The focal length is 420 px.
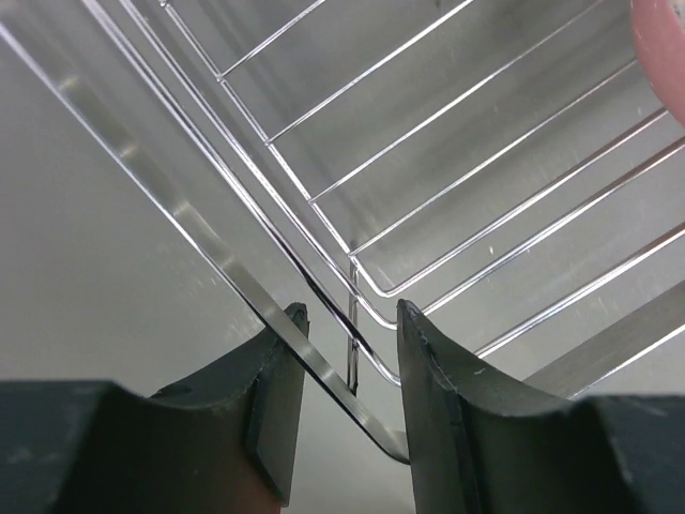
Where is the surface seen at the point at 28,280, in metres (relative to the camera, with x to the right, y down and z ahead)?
(-0.155, 0.011, 0.200)

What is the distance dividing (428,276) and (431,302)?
16mm

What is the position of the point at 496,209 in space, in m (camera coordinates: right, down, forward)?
(0.078, -0.025, 0.219)

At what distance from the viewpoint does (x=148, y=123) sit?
0.183 m

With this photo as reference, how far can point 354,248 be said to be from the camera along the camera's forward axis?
217mm

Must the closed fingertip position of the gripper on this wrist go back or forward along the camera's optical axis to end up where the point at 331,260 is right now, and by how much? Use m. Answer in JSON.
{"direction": "forward", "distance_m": 0.068}

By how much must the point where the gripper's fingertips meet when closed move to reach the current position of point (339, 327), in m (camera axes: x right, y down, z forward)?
(-0.005, 0.019, 0.082)

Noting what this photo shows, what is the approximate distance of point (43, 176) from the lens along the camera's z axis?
18.5cm

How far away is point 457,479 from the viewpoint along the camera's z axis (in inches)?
2.48

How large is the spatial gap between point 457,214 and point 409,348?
12.3 centimetres

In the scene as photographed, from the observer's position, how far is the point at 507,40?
0.189 metres

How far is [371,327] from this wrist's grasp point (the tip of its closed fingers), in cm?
8.9

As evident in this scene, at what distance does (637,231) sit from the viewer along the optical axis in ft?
0.769

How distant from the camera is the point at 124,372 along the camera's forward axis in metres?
0.225

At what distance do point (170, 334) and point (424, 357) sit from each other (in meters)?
0.170

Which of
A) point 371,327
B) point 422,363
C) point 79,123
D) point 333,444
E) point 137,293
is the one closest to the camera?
point 422,363

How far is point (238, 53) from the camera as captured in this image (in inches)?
6.99

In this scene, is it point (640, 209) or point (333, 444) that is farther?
point (333, 444)

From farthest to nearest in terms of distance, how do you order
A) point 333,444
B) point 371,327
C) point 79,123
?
point 333,444 > point 371,327 > point 79,123

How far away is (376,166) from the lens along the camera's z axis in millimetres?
203

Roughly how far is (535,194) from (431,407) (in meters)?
0.174

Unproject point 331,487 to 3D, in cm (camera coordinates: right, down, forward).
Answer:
(-1.1, 15.2, 27.4)

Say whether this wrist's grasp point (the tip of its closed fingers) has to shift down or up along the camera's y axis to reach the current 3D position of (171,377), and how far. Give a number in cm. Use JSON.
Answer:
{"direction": "down", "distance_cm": 4.7}

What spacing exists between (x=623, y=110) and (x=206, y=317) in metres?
0.238

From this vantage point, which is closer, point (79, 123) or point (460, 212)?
point (79, 123)

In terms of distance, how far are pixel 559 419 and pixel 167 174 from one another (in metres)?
0.193

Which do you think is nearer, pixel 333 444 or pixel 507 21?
pixel 507 21
